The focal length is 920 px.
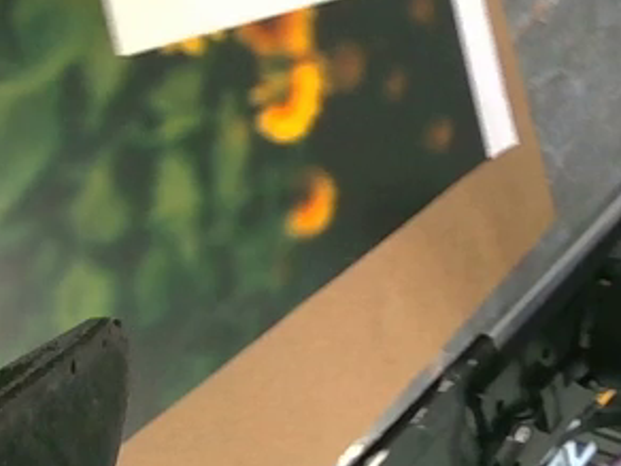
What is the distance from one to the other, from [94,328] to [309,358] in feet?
0.664

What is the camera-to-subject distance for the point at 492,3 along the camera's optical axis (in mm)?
379

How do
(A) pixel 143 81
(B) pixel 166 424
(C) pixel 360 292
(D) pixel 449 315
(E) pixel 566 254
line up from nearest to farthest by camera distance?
(A) pixel 143 81, (B) pixel 166 424, (C) pixel 360 292, (D) pixel 449 315, (E) pixel 566 254

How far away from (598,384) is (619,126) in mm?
135

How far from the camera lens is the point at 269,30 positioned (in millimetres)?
301

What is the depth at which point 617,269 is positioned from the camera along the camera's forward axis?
465 millimetres

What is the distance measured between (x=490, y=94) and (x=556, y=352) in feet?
0.453

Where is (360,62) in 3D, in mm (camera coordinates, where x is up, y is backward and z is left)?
(61, -331, -19)

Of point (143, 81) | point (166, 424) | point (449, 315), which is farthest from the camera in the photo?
point (449, 315)

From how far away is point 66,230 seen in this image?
265 mm

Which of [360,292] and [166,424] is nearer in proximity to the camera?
[166,424]

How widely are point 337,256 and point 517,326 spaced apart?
136 millimetres

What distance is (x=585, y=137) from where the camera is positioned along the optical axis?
1.465 ft

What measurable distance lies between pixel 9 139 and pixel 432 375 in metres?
0.214

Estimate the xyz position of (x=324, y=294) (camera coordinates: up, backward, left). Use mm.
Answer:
(-22, -338, -6)

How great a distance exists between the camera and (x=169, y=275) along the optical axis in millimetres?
291

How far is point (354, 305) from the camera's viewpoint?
0.350 metres

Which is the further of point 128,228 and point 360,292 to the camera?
point 360,292

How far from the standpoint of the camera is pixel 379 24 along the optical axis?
0.335m

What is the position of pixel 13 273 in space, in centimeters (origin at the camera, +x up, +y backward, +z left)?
(-1.1, -25.6, 7.9)

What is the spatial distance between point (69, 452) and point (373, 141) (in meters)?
0.233

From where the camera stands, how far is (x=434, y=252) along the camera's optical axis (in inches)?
14.84
